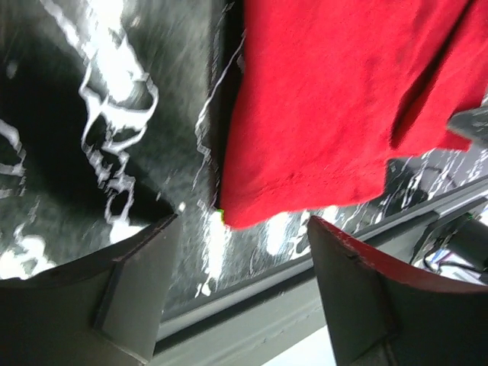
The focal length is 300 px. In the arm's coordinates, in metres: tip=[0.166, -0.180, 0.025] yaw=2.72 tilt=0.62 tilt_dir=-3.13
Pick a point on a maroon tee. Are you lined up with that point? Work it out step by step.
Maroon tee: pixel (320, 114)
Where the gripper would land if lowered vertically: (230, 212)
Gap right in the image: about 0.051 m
Gap up in the image: about 0.045 m
Image right, in the arm's axes = (cos(yaw), sin(yaw)) = (cos(2.72), sin(2.72)) = (-0.912, 0.409)
Image up, in the arm's axes = (-sin(yaw), cos(yaw)) = (-0.409, -0.912)
Move = gap right * image right + gap up * image up = 0.051 * (-0.912, 0.409) + 0.045 * (-0.409, -0.912) = (-0.065, -0.020) m
New position = tip + move = (0.166, -0.180) + (-0.065, -0.020) = (0.101, -0.200) m
Distance to move = sqrt((-0.065)^2 + (-0.020)^2) = 0.068 m
Lined up (within 0.02 m)? 0.068 >= 0.02, so no
